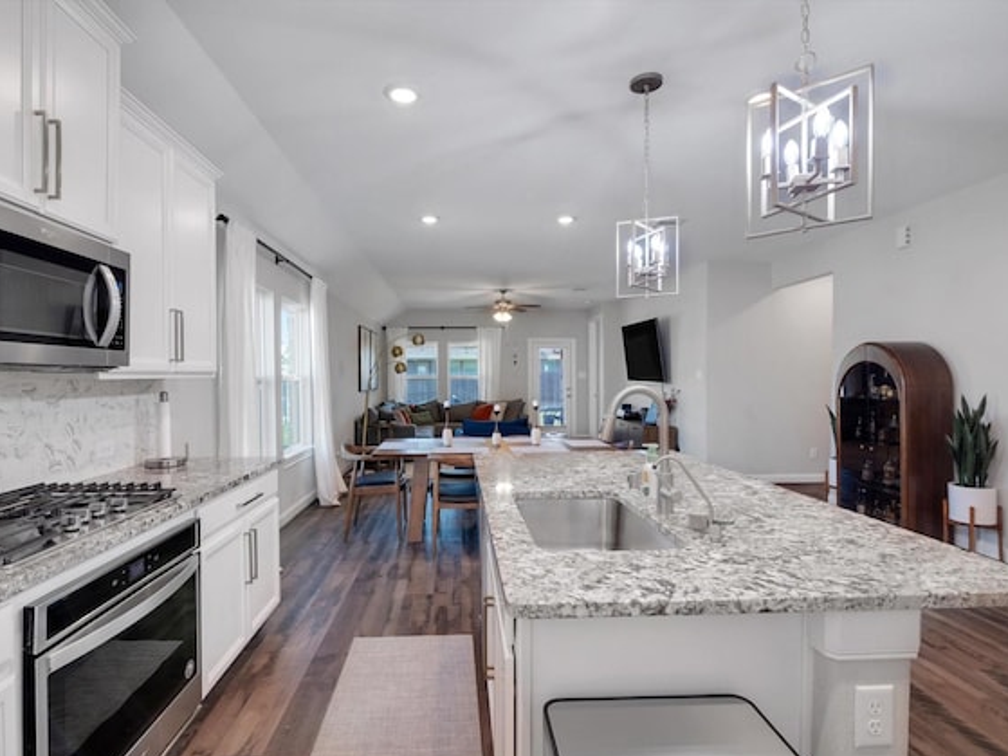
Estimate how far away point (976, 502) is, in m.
3.596
